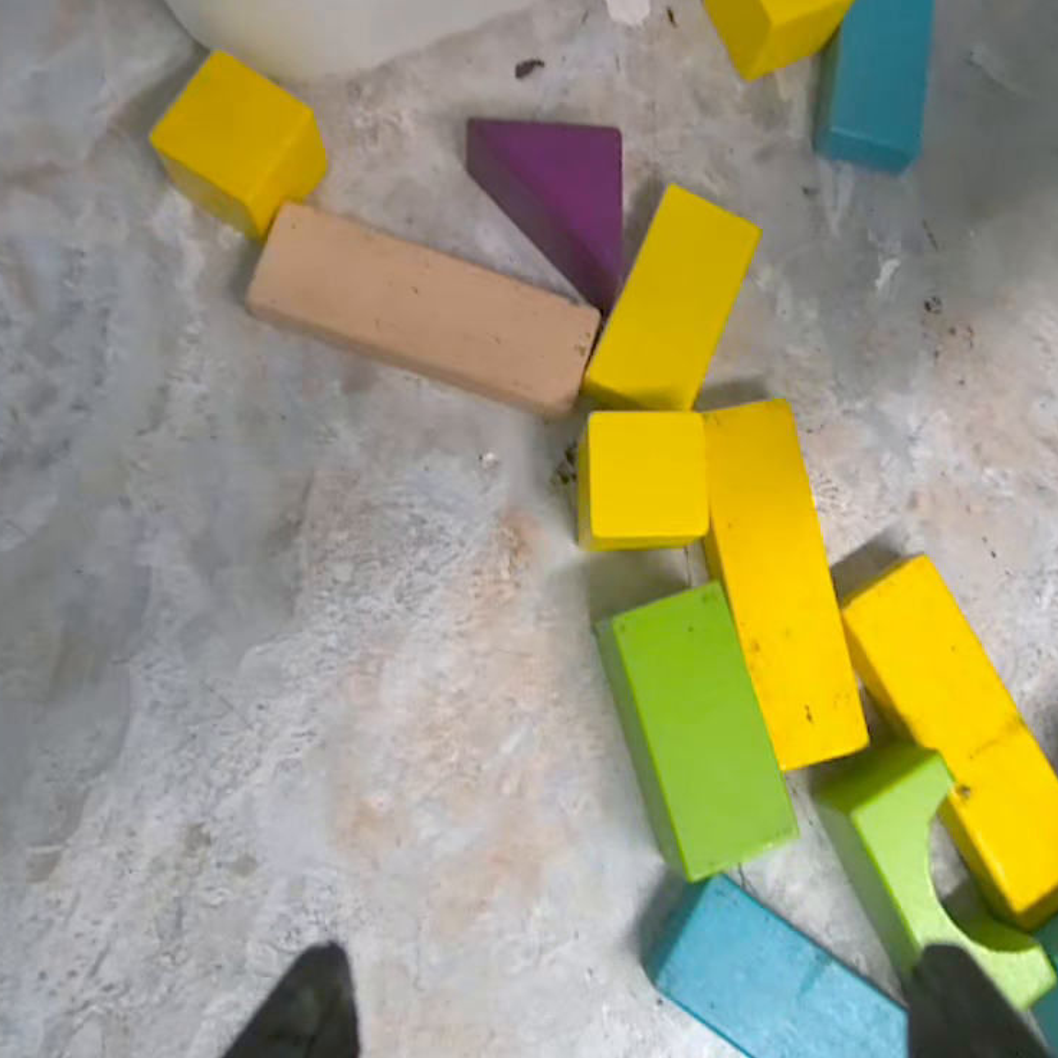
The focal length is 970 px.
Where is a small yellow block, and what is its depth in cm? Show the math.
Position in the image: (239, 140)
Edge pixels: (200, 203), (284, 90)
Apparent size = sqrt((284 - 200)^2 + (203 - 90)^2) = 141 px
Physical size: about 3.4 cm
Distance = focal length * physical size / apparent size = 970 * 3.4 / 141 = 23.4 cm
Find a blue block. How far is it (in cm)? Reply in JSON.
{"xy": [739, 968], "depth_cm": 23.7}
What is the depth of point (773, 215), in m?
0.297
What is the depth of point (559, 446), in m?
0.271
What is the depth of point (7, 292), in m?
0.257
